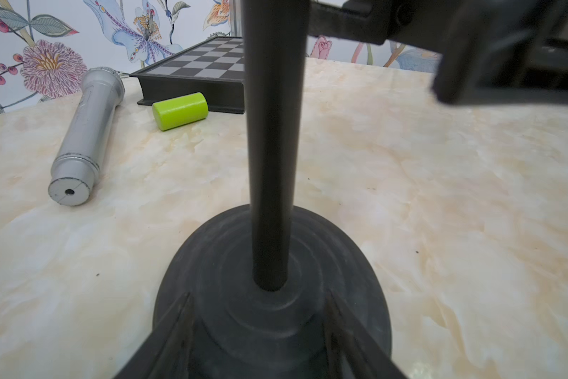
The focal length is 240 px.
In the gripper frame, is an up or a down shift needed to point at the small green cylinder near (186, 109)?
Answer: up
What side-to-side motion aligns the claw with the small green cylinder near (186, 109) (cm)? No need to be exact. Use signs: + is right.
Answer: -8
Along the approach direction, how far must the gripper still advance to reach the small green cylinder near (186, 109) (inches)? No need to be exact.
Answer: 8
